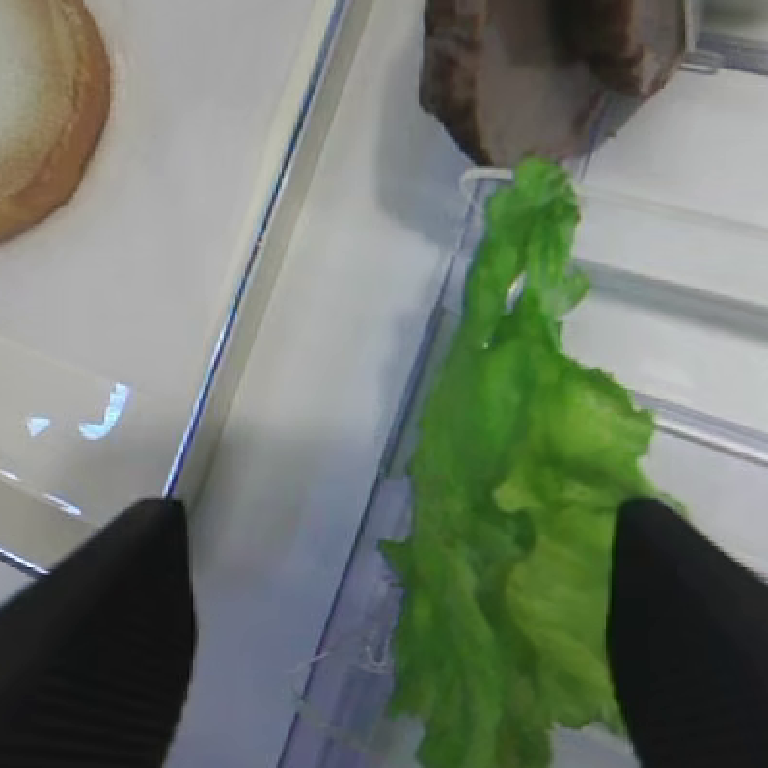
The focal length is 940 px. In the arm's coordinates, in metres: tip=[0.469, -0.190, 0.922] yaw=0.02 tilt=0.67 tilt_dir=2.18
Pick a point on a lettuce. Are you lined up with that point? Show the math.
Lettuce: pixel (531, 500)
Going straight down, the gripper lands at: (499, 591)
Gap right in the picture ≈ 0.008 m
Gap up in the picture ≈ 0.015 m
Picture right, in the arm's axes = (cos(yaw), sin(yaw)) = (cos(0.02), sin(0.02)) = (1.000, 0.020)
Picture up, in the arm's axes = (-sin(yaw), cos(yaw)) = (-0.020, 1.000)
Move = gap right × picture right + gap up × picture up = 0.008 × (1.000, 0.020) + 0.015 × (-0.020, 1.000) = (0.008, 0.015) m
Goal = tip + move = (0.469, -0.190) + (0.008, 0.015) = (0.477, -0.175) m
Distance to move = √(0.008² + 0.015²) = 0.017 m
Lined up (within 0.02 m)? 0.017 < 0.02, so yes
